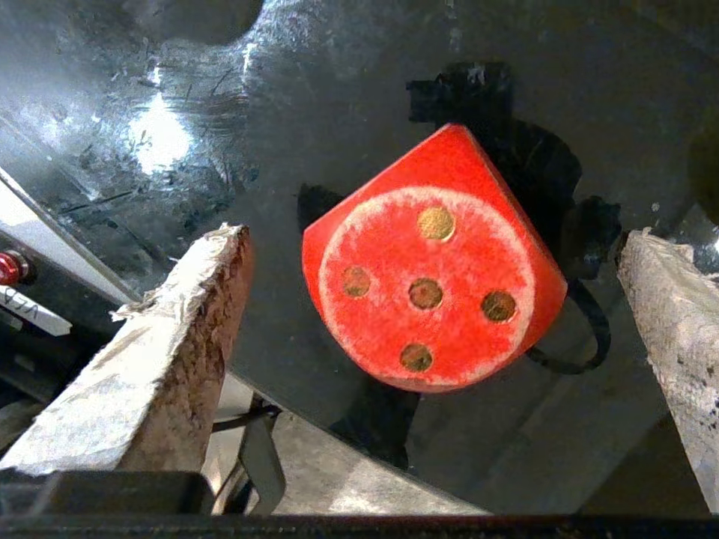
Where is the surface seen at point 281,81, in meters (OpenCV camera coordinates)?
(-0.022, -0.054, 0.141)

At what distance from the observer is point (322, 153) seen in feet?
0.475

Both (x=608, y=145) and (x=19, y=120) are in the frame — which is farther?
(x=19, y=120)

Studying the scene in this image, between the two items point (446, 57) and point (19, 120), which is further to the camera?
point (19, 120)

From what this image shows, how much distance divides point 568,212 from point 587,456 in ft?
0.272

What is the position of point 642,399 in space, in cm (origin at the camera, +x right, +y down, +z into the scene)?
(8.9, 4.1, 14.4)

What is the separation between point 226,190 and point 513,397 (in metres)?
0.113

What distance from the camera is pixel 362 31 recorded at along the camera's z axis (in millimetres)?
132

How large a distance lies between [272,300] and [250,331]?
15 mm

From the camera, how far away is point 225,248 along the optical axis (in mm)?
114

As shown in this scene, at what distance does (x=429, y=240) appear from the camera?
3.67 inches

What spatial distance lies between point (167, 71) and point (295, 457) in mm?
684

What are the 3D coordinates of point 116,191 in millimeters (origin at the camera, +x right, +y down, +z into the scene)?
(-79, -25, 163)

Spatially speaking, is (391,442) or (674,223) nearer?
(674,223)

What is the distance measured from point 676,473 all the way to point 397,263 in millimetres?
129

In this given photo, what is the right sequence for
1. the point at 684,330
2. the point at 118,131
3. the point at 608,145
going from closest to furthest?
1. the point at 684,330
2. the point at 608,145
3. the point at 118,131

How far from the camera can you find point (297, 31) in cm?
13.6

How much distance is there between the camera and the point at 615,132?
0.126m

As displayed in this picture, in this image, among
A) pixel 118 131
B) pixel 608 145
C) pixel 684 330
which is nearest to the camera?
pixel 684 330

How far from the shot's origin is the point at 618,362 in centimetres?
14.3

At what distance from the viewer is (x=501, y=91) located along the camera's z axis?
0.424 ft

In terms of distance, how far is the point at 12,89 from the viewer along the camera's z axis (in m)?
0.159

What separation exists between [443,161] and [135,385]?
0.067 metres
